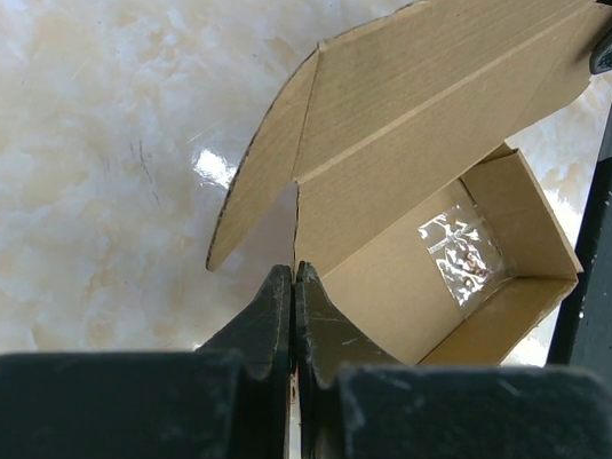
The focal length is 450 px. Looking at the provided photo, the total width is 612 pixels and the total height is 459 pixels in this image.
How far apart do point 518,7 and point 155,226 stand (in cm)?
18.9

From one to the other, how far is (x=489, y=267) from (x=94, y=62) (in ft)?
0.914

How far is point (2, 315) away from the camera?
20.2 centimetres

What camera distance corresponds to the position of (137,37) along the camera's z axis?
24.3 cm

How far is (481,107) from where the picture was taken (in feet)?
0.613

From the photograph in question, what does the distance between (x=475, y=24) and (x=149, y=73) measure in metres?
0.176

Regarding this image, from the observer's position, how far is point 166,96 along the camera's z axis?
245 mm

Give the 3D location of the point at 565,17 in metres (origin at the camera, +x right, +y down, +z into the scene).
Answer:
(0.106, -0.086, 0.182)

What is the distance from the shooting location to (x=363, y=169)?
15.8 cm

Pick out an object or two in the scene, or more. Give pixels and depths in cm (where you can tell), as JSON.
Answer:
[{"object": "shiny clear scrap", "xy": [458, 247]}, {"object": "box wall", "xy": [423, 116], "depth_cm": 16.0}]

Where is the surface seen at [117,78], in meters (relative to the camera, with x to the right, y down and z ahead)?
(-0.102, -0.082, 0.236)

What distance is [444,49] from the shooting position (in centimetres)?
13.8

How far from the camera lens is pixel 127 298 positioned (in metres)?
0.225

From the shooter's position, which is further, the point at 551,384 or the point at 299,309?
the point at 299,309

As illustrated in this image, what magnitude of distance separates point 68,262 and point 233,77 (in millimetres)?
138

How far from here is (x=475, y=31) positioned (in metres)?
0.142

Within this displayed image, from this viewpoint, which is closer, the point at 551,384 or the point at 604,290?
the point at 551,384

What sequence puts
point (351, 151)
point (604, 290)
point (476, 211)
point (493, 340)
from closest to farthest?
point (351, 151) < point (493, 340) < point (476, 211) < point (604, 290)
